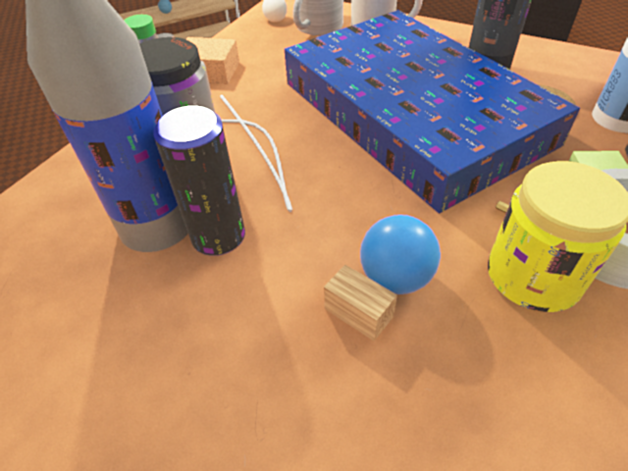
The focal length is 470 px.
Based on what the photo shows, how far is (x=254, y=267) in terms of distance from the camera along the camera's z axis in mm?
438

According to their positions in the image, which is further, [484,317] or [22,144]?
[22,144]

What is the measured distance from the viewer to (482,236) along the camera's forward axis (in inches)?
17.81

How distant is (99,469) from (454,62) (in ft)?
1.789

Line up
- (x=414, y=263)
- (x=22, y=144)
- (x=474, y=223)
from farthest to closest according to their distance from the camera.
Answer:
(x=22, y=144) → (x=474, y=223) → (x=414, y=263)

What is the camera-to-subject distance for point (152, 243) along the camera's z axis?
446 millimetres

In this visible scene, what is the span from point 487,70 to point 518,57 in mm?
158

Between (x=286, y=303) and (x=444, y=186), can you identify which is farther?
(x=444, y=186)

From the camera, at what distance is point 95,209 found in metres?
0.496

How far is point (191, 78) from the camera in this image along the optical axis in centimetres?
43.7

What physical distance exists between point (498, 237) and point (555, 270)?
5.5 centimetres

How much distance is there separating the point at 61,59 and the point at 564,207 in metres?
0.357

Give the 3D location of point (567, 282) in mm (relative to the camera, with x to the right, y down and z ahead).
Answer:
(192, 35, 357)

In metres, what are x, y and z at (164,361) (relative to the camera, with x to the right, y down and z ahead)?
(-0.120, 0.101, 0.378)

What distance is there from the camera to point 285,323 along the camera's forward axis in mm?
397

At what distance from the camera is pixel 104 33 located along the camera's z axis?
31.6 centimetres

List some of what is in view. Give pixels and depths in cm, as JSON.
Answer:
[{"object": "jar", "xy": [557, 235], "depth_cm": 33.1}, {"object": "ball", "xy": [400, 254], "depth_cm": 36.6}, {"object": "block", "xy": [359, 301], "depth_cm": 37.0}]

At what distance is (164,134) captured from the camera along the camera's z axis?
1.162ft
